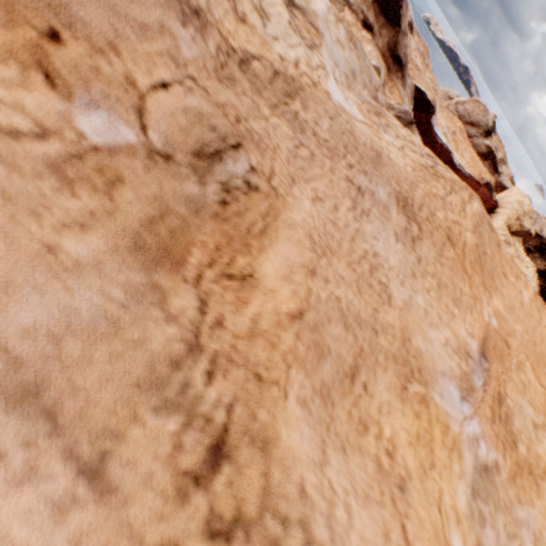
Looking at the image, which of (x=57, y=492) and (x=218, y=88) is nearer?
(x=57, y=492)

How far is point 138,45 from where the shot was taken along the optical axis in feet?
15.9

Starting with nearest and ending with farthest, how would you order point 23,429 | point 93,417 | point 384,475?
point 23,429 → point 93,417 → point 384,475

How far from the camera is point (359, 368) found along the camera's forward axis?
5.63 meters

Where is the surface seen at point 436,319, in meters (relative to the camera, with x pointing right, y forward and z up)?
(2.92, 7.30, -0.82)

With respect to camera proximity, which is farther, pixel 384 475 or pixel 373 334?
pixel 373 334

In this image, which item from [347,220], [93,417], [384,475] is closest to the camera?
[93,417]

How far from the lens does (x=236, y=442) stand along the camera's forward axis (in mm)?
3708

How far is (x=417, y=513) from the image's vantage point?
15.6 ft

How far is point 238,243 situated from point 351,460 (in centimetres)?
288

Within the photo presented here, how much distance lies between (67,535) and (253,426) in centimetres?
167

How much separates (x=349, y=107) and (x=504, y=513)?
8.01 meters

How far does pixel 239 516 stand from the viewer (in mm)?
3292

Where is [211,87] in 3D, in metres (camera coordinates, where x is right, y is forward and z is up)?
(-0.84, 5.70, 2.56)

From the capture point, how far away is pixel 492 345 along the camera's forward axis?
7.97m

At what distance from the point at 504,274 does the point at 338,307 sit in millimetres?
6480

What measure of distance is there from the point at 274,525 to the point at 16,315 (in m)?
2.55

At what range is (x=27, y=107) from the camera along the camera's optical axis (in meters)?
3.63

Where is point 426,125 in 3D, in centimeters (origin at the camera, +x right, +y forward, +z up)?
(1149, 3059, 1096)

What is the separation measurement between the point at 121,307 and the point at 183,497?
1624mm

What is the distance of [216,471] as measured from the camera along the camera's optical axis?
11.3 ft

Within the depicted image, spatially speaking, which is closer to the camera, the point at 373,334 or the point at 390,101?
the point at 373,334

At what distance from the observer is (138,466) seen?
10.5 feet
